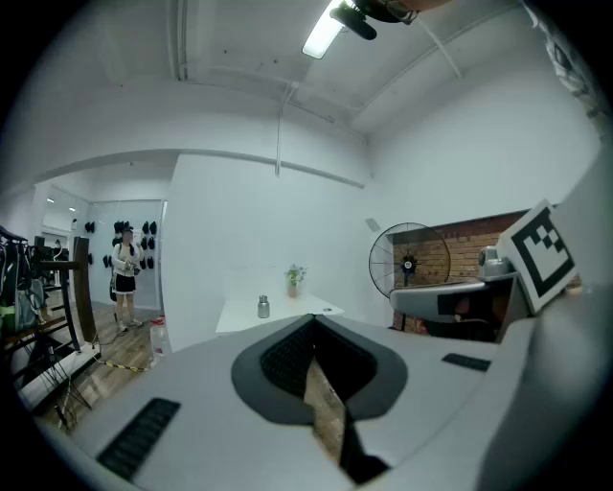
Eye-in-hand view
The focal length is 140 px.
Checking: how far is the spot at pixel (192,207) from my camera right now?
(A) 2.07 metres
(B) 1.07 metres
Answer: B
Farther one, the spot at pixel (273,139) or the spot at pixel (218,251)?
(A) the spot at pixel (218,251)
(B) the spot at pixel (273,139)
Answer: B
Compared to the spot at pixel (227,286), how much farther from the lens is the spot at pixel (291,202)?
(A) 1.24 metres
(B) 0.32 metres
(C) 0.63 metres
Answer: B
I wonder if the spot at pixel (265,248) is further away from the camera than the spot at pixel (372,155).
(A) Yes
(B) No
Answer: B
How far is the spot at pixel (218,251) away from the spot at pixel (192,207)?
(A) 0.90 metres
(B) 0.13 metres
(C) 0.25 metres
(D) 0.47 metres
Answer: D
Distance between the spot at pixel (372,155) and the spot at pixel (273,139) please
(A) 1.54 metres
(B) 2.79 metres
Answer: A
